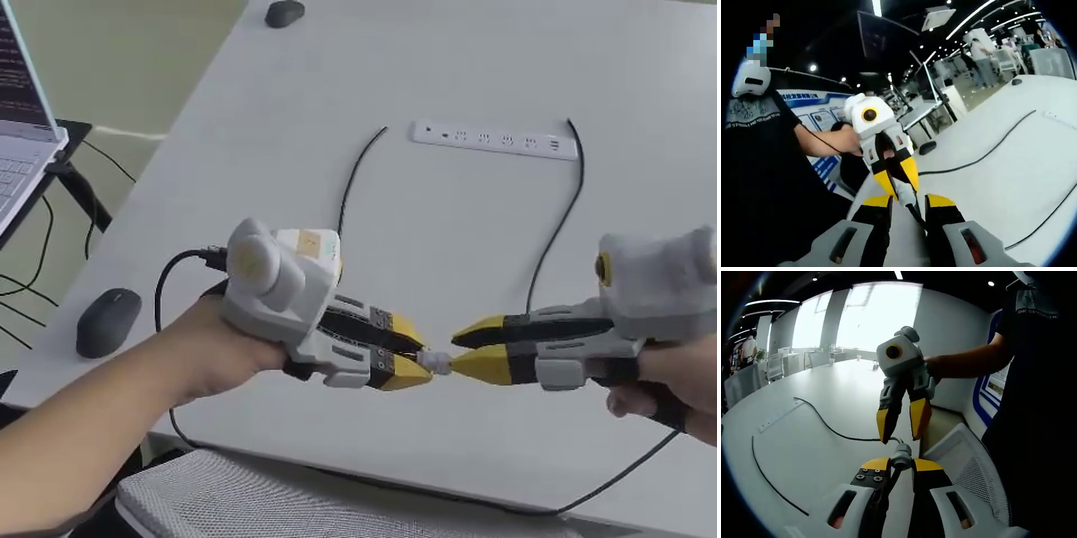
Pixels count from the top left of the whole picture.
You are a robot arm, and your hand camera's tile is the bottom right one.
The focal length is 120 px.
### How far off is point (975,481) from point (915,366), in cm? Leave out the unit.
26.8

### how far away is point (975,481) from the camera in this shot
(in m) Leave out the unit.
0.174

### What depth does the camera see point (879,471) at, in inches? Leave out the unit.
3.2

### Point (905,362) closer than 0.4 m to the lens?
Yes

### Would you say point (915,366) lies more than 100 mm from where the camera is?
Yes

